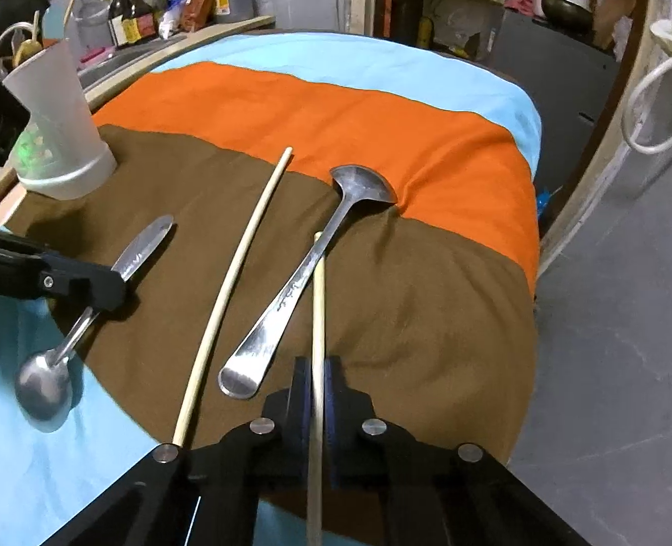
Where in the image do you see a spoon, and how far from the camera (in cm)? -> column 64, row 347, 10.2 cm
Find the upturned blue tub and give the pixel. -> not visible
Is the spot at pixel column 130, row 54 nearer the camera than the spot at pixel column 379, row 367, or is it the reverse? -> the spot at pixel column 379, row 367
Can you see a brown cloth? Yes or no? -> yes
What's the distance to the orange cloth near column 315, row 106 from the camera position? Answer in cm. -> 24.7 cm
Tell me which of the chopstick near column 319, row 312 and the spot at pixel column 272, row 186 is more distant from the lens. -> the spot at pixel column 272, row 186
